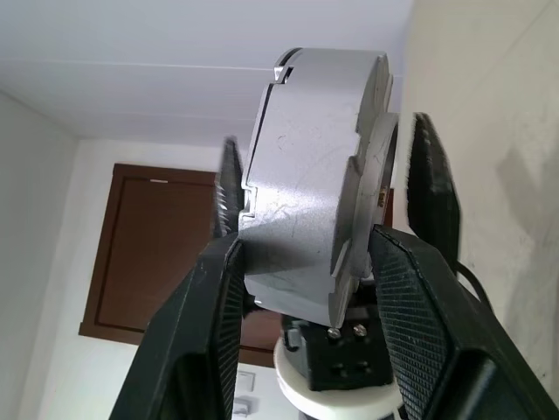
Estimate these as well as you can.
> I'd like to know which is nearer the camera: the spot at (231, 392) or the spot at (260, 151).
The spot at (231, 392).
> Tell me the distance from the viewpoint to the lid located at (378, 123). (Unit: cm) Round it. Spell it out.
Eleven centimetres.
> Judging from the image, how far is the lid located at (378, 123) from the grey motor housing located at (301, 165) in cm? Round it. Spell it out.
Four centimetres.
> Need to know the nearer one: the grey motor housing located at (301, 165) or the spot at (412, 151).
The grey motor housing located at (301, 165).
